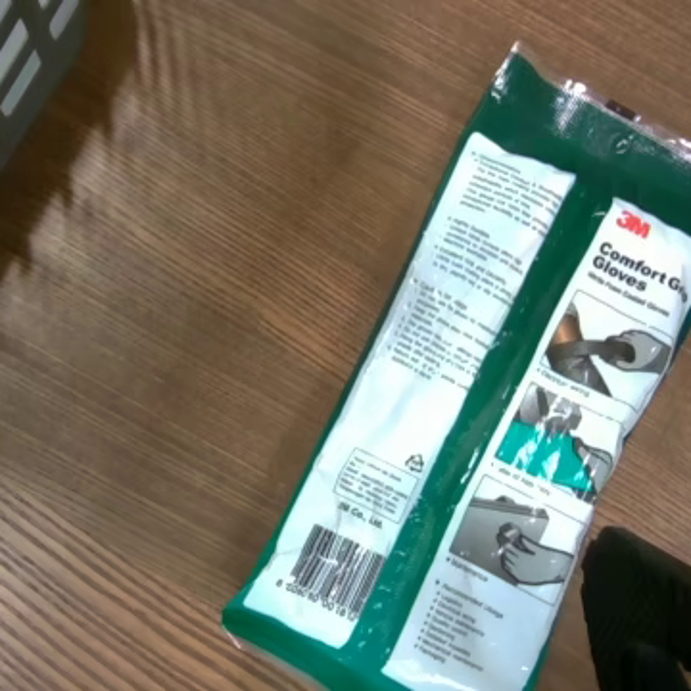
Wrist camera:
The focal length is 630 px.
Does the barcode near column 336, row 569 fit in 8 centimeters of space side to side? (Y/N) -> Y.
